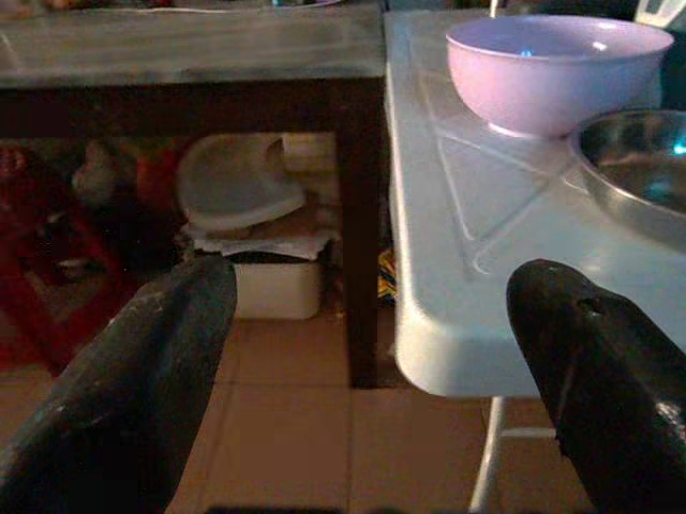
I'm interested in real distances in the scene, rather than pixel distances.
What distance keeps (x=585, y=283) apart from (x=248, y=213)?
0.946m

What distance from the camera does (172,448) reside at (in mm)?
67

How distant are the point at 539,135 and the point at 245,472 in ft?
2.662

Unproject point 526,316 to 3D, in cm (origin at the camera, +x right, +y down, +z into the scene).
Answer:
(3.8, 1.3, 9.2)

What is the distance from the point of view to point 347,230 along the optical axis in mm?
680

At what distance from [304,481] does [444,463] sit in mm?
268

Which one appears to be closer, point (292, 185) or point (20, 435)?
point (20, 435)

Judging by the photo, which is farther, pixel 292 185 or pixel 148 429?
pixel 292 185

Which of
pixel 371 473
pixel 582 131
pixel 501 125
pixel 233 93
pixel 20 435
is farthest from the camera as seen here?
pixel 371 473

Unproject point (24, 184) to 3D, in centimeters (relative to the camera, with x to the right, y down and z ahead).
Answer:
(-64.8, -14.0, 87.3)

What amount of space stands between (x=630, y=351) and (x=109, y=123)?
2.073ft

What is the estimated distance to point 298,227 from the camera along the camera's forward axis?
3.280 ft

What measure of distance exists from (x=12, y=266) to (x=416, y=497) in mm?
893

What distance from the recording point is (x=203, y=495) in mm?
813

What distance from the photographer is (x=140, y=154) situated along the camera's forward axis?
1072mm

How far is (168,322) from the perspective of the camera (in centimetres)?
6.9

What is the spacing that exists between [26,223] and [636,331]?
107.1 centimetres

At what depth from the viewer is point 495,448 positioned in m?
0.686

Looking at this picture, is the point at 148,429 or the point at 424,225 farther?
the point at 424,225

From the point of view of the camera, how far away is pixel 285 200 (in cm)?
101.8

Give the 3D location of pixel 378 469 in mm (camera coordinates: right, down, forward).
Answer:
(62, 412, 832)

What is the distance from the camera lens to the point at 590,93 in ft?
0.848

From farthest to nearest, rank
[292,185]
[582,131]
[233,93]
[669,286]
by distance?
[292,185] → [233,93] → [582,131] → [669,286]
